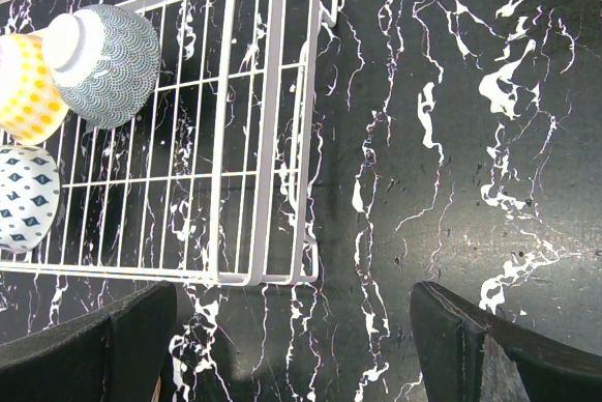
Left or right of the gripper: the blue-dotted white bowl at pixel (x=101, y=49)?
left
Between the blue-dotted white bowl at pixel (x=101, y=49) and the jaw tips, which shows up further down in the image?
the jaw tips
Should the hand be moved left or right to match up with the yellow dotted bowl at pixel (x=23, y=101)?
left
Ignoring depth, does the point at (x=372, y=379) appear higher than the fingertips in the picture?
no
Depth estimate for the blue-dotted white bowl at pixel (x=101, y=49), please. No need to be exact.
341 millimeters
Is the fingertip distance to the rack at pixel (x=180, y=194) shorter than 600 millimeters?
yes
